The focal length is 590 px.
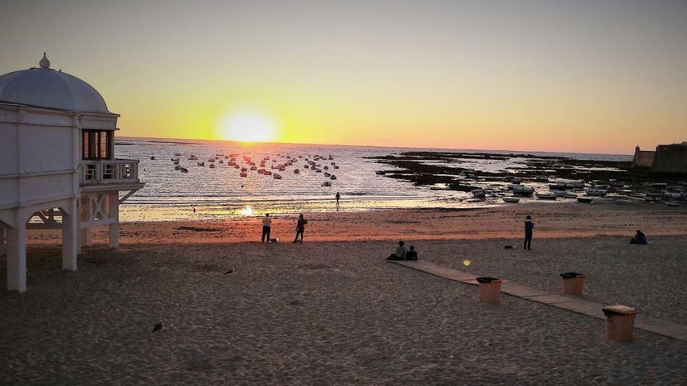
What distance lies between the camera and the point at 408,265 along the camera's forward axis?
22.4 metres

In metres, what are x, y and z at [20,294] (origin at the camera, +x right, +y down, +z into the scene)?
(-8.92, 2.84, 16.69)

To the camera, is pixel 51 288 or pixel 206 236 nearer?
pixel 51 288

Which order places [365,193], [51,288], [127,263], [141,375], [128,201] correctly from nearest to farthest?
[141,375] < [51,288] < [127,263] < [128,201] < [365,193]

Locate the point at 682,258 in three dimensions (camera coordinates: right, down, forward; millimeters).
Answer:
(14336, 2757, 24248)

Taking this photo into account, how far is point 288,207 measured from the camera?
180ft

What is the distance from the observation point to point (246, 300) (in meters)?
16.5

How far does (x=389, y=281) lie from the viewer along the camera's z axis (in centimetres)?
1933

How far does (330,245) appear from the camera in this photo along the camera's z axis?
2781 cm

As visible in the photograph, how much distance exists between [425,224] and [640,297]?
84.8 feet

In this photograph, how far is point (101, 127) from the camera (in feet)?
73.7

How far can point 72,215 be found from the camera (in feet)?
65.2

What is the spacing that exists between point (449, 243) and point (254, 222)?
17913 mm

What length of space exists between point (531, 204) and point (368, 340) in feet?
171

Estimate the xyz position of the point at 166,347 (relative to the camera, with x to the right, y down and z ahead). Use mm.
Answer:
(-3676, 3234, 12392)

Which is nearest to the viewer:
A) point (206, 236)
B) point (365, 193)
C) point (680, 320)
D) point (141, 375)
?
point (141, 375)

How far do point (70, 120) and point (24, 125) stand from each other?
264 cm

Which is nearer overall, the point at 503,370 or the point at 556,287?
the point at 503,370

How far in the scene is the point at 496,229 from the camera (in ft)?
131

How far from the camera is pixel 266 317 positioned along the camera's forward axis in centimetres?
1473

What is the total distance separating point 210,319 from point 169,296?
2975mm

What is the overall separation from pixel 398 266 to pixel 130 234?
60.5ft
